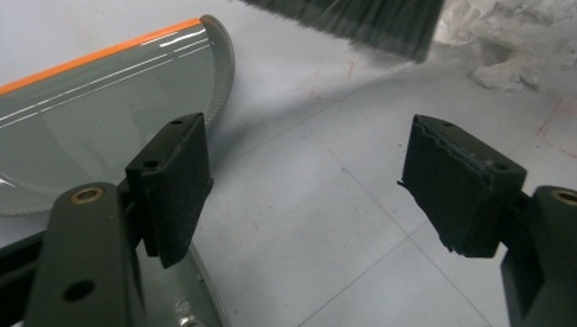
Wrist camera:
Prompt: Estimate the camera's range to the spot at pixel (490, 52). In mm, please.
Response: approximately 227 millimetres

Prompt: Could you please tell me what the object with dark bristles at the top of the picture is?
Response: A brush

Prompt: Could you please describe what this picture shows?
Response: A gripper with two black fingers is held above a pale surface marked with thin lines, with a grey-green dustpan with an orange edge on the left, dark brush bristles at the top and crumpled whitish material at the upper right.

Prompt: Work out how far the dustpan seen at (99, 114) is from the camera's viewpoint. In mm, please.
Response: approximately 202 millimetres

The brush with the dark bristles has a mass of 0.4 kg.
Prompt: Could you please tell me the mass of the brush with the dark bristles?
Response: The brush has a mass of 0.4 kg.

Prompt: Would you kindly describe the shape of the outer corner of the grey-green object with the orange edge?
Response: Its corner is rounded.

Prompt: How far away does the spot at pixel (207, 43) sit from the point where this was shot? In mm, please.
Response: approximately 235 millimetres

